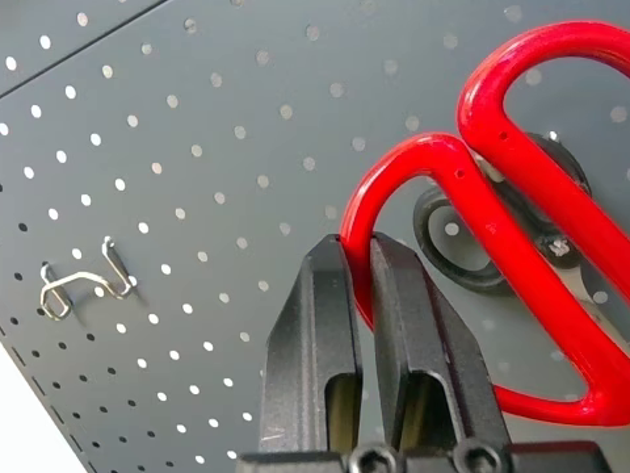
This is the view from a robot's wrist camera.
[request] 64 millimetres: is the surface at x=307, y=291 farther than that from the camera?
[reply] yes
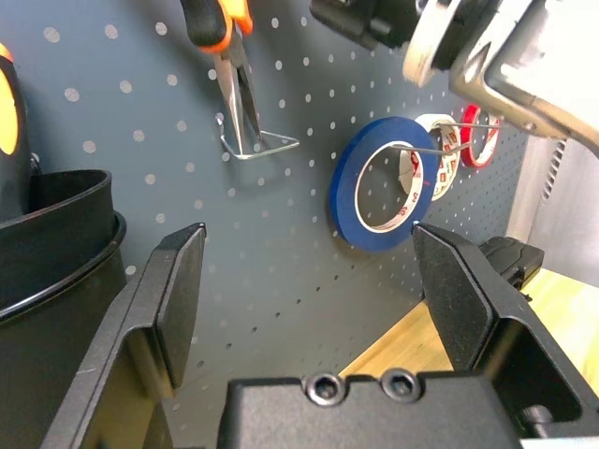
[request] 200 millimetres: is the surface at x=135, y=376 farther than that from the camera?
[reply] no
